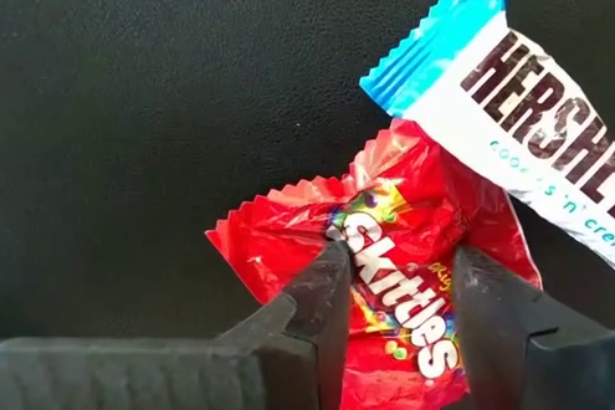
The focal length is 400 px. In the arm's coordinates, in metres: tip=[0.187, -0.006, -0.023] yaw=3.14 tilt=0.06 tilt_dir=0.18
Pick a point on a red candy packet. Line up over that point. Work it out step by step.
Red candy packet: at (385, 265)
Going straight down, the gripper lands at: (400, 263)
Offset right in the picture ~ -0.004 m
Offset up in the picture ~ 0.001 m
Picture right, in the arm's axes = (cos(yaw), sin(yaw)) = (cos(3.14), sin(3.14)) = (-1.000, 0.002)
Picture up, in the arm's axes = (-sin(yaw), cos(yaw)) = (-0.002, -1.000)
Move = offset right * picture right + offset up * picture up = -0.004 * (-1.000, 0.002) + 0.001 * (-0.002, -1.000) = (0.004, -0.001) m
Goal = tip + move = (0.187, -0.006) + (0.004, -0.001) = (0.191, -0.007) m
Length of the move = sqrt(0.004**2 + (-0.001)**2) = 0.004 m
Lined up before moving (within 0.02 m)? 0.004 < 0.02, so yes
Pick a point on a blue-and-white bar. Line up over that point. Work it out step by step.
Blue-and-white bar: at (584, 167)
Going straight down, the gripper lands at: (400, 263)
Offset right in the picture ~ 0.040 m
Offset up in the picture ~ 0.030 m
Picture right, in the arm's axes = (cos(yaw), sin(yaw)) = (cos(3.14), sin(3.14)) = (-1.000, 0.002)
Picture up, in the arm's axes = (-sin(yaw), cos(yaw)) = (-0.002, -1.000)
Move = offset right * picture right + offset up * picture up = 0.040 * (-1.000, 0.002) + 0.030 * (-0.002, -1.000) = (-0.040, -0.030) m
Goal = tip + move = (0.187, -0.006) + (-0.040, -0.030) = (0.147, -0.036) m
Length of the move = sqrt((-0.040)**2 + (-0.030)**2) = 0.050 m
Lined up before moving (within 0.02 m)? 0.050 >= 0.02, so no
